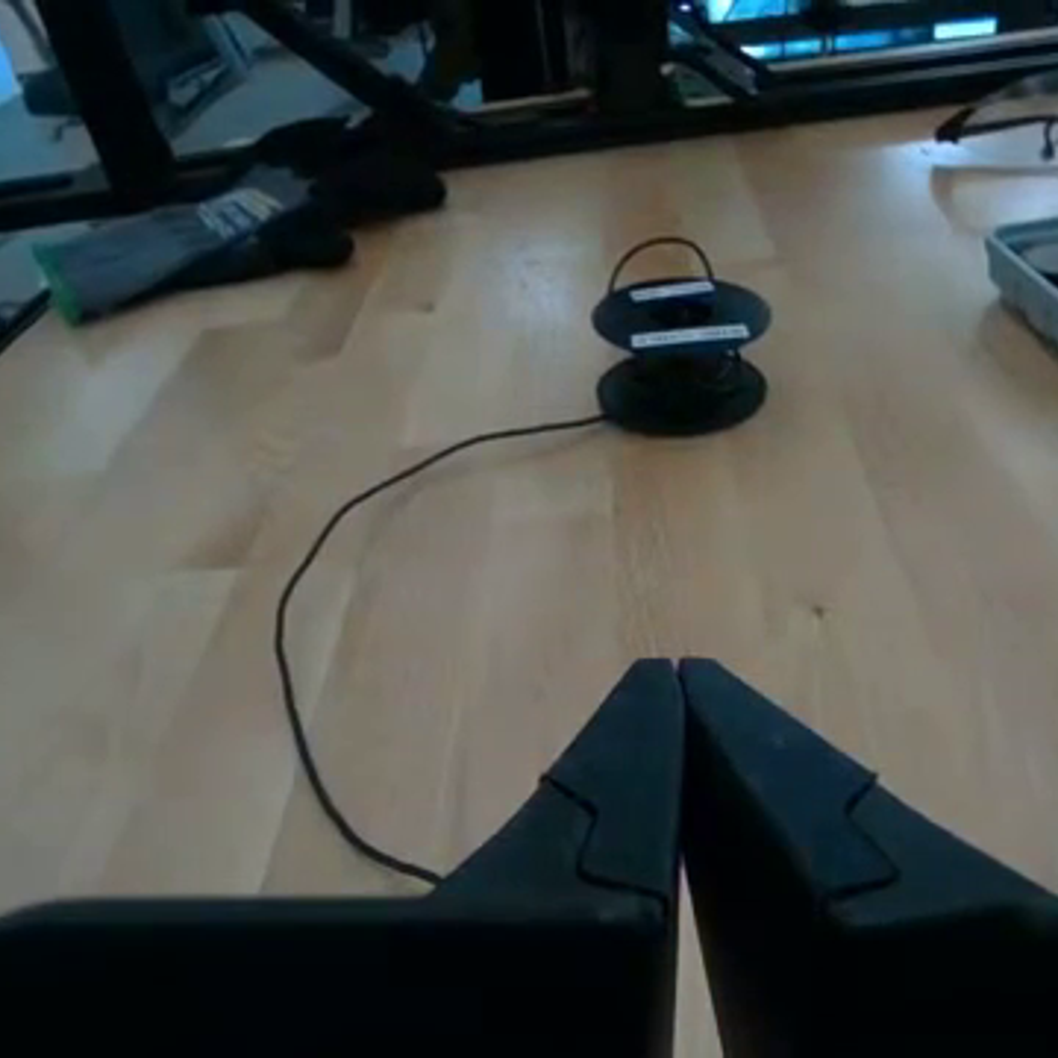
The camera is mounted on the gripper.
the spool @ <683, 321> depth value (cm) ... 36
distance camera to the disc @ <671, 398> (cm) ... 36
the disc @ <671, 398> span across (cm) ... 3
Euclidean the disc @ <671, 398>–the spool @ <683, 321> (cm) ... 3
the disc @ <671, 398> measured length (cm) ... 6
